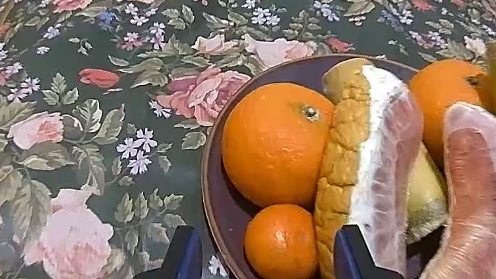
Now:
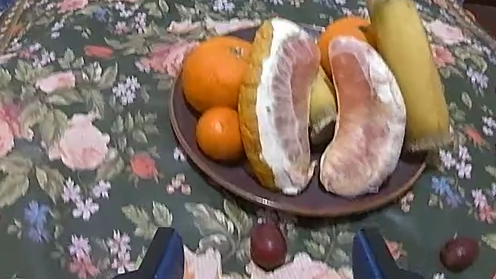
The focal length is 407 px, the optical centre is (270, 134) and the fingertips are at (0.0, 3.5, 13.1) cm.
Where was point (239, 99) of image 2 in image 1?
[317, 200]
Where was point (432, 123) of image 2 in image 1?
out of view
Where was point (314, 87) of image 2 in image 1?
[414, 171]
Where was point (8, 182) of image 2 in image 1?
out of view
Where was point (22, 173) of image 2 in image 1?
out of view
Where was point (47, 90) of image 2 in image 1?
[22, 145]
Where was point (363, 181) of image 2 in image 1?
out of view
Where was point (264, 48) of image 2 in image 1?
[360, 119]
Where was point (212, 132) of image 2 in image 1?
[271, 245]
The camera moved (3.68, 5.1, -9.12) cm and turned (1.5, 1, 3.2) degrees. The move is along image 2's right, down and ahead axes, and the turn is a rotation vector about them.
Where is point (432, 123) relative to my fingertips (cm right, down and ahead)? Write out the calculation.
Same point in image 1: out of view, so can't triangulate
Depth by eye ≈ 25.3 cm
Right of the camera ≈ 10.6 cm
Down from the camera ≈ -0.8 cm
Offset = (right, down, depth) - fingertips = (10.6, -0.8, 25.3) - (0.0, 3.5, 13.1) = (10.6, -4.3, 12.2) cm
Between the fingers? no
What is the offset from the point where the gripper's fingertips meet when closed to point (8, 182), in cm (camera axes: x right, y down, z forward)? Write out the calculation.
Same point in image 1: out of view, so can't triangulate
Depth by eye ≈ 21.1 cm
Right of the camera ≈ -16.1 cm
Down from the camera ≈ 2.9 cm
Offset = (right, down, depth) - fingertips = (-16.1, 2.9, 21.1) - (0.0, 3.5, 13.1) = (-16.1, -0.6, 8.0) cm
Between the fingers? no
